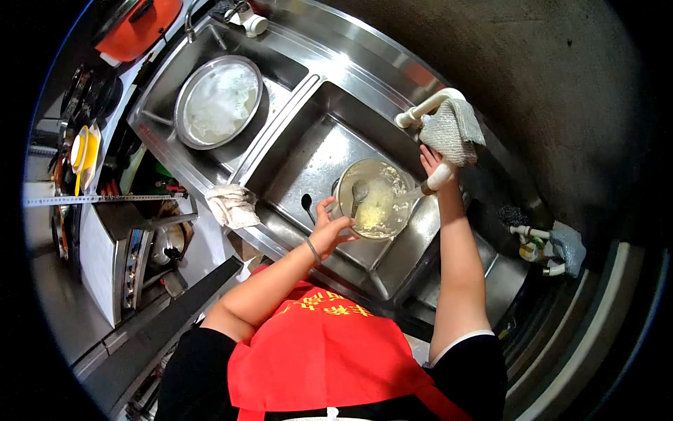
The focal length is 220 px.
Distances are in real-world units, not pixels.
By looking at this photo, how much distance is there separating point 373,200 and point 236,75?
0.681m

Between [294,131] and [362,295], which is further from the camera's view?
[294,131]

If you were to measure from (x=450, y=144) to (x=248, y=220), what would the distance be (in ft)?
1.541

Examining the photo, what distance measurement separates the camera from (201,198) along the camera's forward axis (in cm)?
48.5

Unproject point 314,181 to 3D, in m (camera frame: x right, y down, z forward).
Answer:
(-0.128, -0.066, 0.765)

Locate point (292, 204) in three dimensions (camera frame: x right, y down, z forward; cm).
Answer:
(-20.8, 1.7, 75.6)

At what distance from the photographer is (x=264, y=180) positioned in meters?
0.713

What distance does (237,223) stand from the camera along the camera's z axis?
0.486 m

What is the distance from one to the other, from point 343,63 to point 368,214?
0.418m

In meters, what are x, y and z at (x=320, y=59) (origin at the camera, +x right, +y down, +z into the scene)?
(-0.081, -0.389, 0.501)

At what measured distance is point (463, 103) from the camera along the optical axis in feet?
0.735

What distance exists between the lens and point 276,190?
0.738m

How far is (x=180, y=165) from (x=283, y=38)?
49.1 cm

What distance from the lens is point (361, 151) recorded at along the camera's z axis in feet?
2.603

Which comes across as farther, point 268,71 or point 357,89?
point 268,71

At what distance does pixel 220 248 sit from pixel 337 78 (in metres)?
1.253

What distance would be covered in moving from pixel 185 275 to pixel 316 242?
1.508 m

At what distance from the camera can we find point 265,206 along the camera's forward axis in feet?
2.412

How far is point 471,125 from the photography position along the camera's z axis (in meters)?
0.218

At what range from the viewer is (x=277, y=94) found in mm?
729
